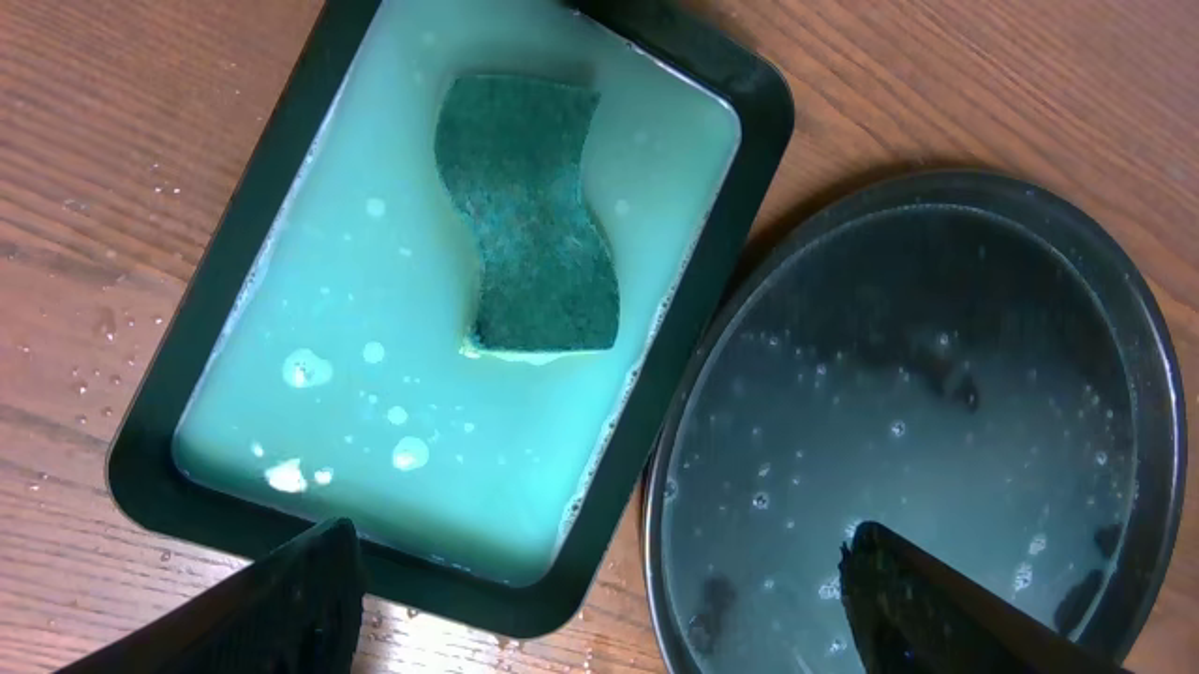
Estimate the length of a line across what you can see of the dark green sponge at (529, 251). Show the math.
Physical size ≈ 11.2 cm
Opposite edges: (510, 76), (541, 353)
Size in pixels = √((541 - 510)² + (353 - 76)²) = 279 px
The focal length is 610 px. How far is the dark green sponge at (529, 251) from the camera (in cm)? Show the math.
Depth = focal length × physical size / size in pixels = 610 × 11.2 / 279 = 24.5 cm
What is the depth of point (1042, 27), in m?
0.355
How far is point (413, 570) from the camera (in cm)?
26.9
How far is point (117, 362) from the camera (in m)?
0.240
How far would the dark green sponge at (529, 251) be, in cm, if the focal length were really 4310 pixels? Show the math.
Depth = focal length × physical size / size in pixels = 4310 × 11.2 / 279 = 173.0 cm
